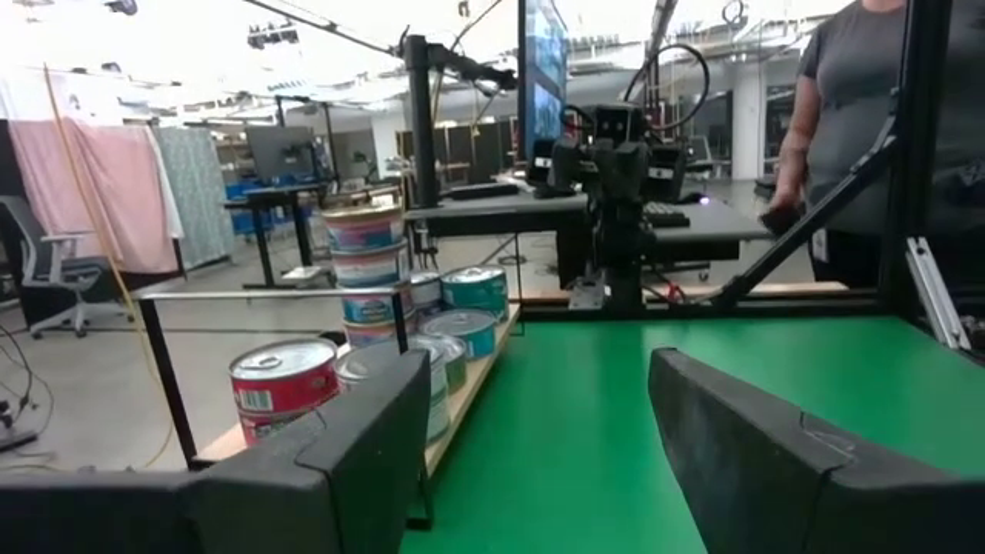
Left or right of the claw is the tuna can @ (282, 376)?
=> Left.
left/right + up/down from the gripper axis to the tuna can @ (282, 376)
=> Left 174 millimeters / down 141 millimeters.
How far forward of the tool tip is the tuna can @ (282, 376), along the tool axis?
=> 233 millimeters.
